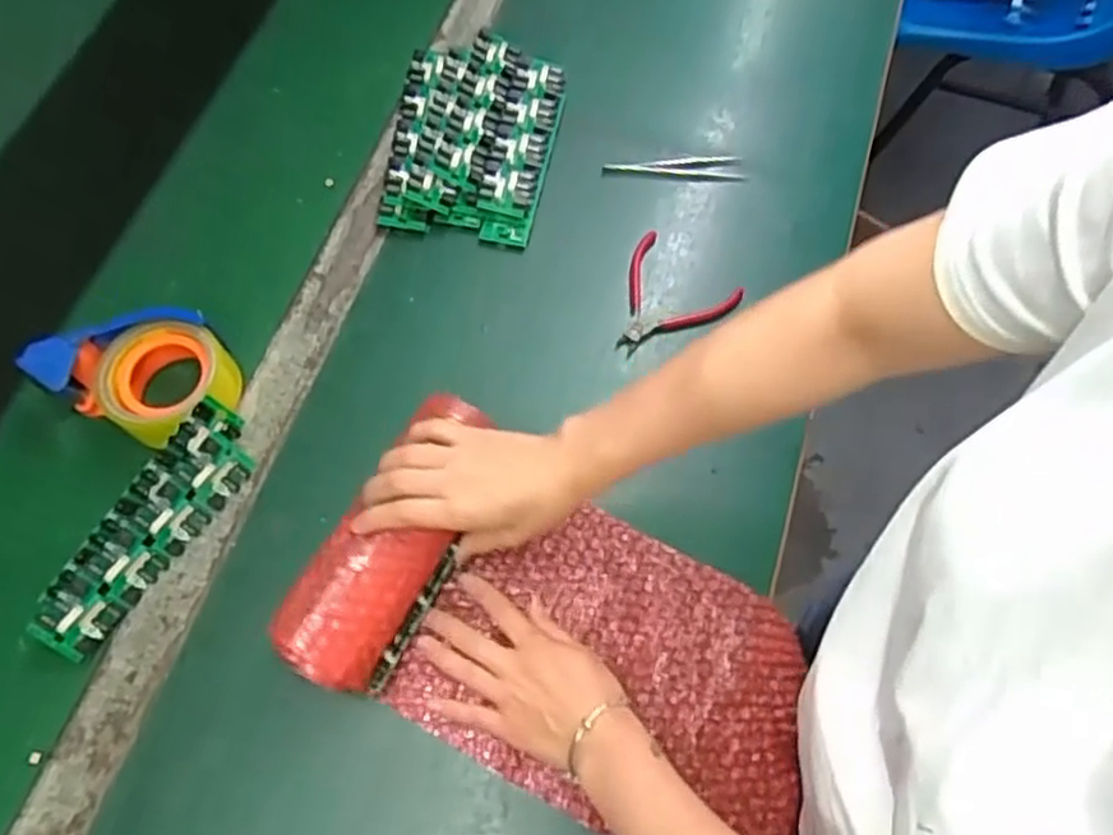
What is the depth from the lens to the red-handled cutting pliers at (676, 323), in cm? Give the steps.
Edges: (637, 243), (736, 308)
Real size parallel to the image plane ~ 10.2 cm
Size in pixels = sqrt((736 - 637)**2 + (308 - 243)**2) = 118 px
Focal length ~ 830 px
Distance from the camera = focal length * real size / size in pixels = 830 * 10.2 / 118 = 71.7 cm
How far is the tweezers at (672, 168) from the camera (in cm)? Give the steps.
Edges: (601, 168), (737, 168)
Real size parallel to the image plane ~ 12.6 cm
Size in pixels = 737 - 601 = 136 px
Distance from the camera = focal length * real size / size in pixels = 830 * 12.6 / 136 = 76.9 cm
